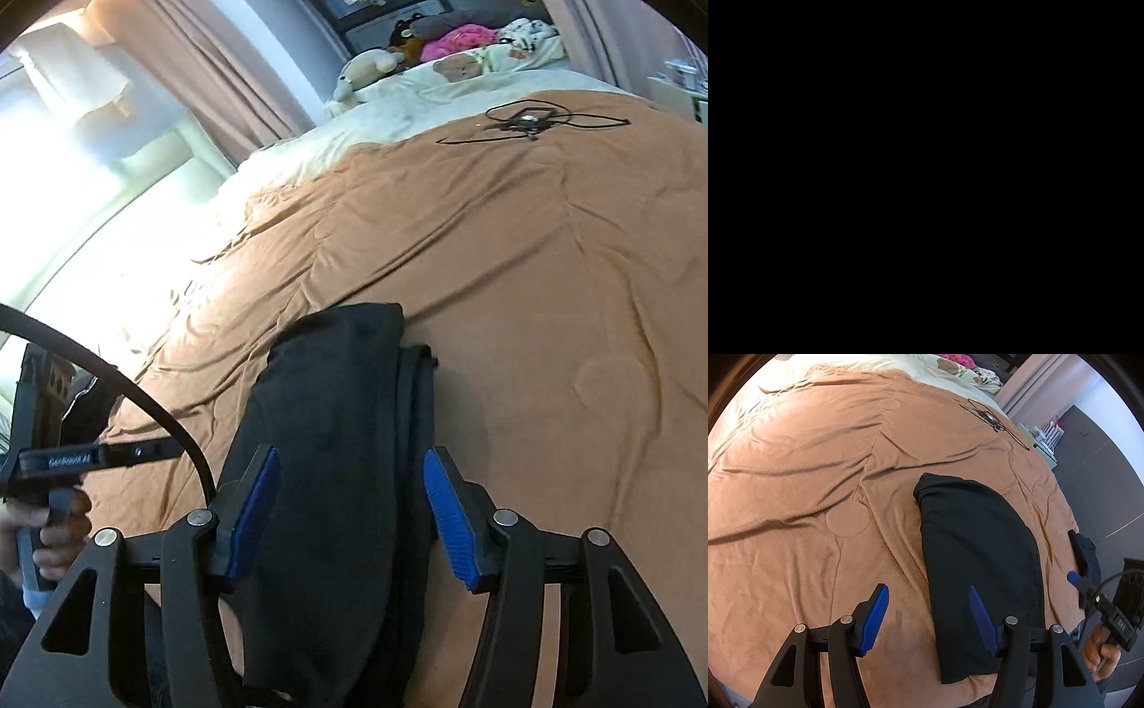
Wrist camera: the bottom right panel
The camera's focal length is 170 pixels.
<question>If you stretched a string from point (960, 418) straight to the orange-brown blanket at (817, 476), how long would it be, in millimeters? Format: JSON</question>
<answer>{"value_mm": 438}</answer>
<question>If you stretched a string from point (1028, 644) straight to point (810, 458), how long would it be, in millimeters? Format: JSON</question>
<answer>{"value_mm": 304}</answer>
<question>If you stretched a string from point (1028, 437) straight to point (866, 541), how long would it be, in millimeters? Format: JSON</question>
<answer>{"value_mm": 1574}</answer>
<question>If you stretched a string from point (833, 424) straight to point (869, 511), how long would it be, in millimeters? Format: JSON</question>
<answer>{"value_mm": 217}</answer>
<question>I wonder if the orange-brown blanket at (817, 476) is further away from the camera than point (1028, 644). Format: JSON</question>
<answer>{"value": true}</answer>
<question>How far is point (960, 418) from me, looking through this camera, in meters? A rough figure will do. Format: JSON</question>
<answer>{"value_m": 0.40}</answer>
